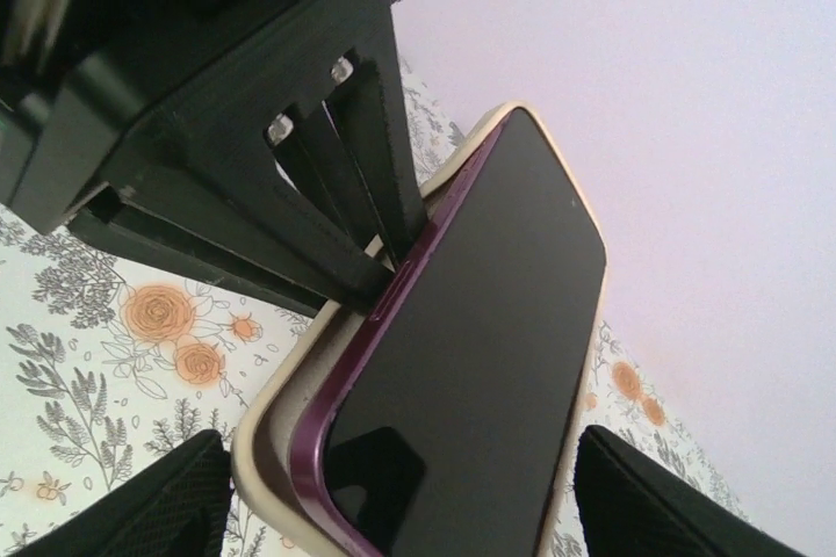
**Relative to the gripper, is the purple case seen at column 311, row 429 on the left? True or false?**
true

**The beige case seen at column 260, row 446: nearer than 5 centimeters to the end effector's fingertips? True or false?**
true

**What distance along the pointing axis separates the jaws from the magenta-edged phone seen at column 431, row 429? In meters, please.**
0.006 meters or so.

